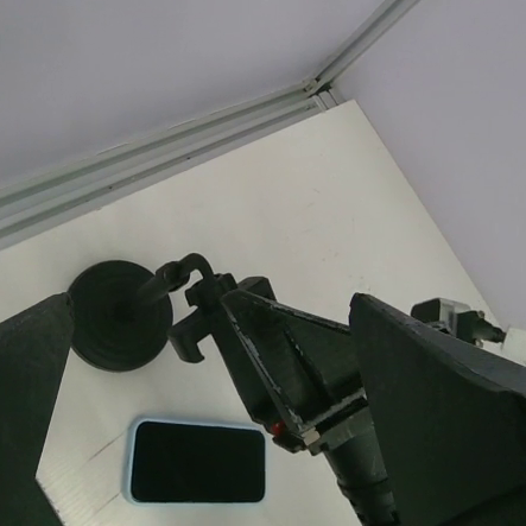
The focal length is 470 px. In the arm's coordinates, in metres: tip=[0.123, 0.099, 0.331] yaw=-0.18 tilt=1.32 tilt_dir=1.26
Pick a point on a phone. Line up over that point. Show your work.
Phone: at (183, 462)
Spot straight below the gripper: (55, 396)
Error right in the image ≈ 0.126 m
Error up in the image ≈ -0.055 m
Image right, in the arm's axes = (cos(yaw), sin(yaw)) = (cos(-0.18), sin(-0.18)) = (0.984, -0.179)
Image up, in the arm's axes = (-sin(yaw), cos(yaw)) = (0.179, 0.984)
Move = error right × image right + error up × image up = 0.126 × (0.984, -0.179) + (-0.055) × (0.179, 0.984) = (0.114, -0.077) m
New position = tip + move = (0.123, 0.099) + (0.114, -0.077) = (0.237, 0.022) m
Distance to move = √(0.114² + (-0.077)²) = 0.138 m
Lined up before moving (within 0.02 m)? 0.138 ≥ 0.02, so no
